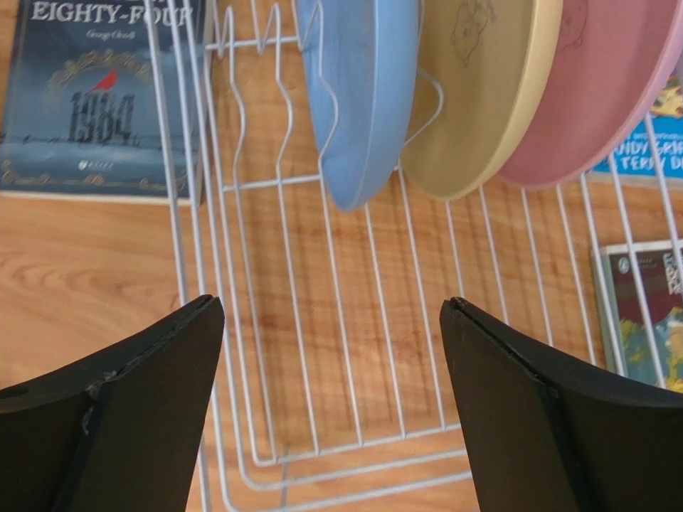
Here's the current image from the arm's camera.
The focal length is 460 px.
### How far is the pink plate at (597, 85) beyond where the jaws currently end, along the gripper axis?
roughly 13.3 cm

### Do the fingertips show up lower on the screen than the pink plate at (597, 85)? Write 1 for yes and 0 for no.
1

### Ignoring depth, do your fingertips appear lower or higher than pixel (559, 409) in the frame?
higher

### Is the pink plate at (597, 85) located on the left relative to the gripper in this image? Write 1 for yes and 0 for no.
0

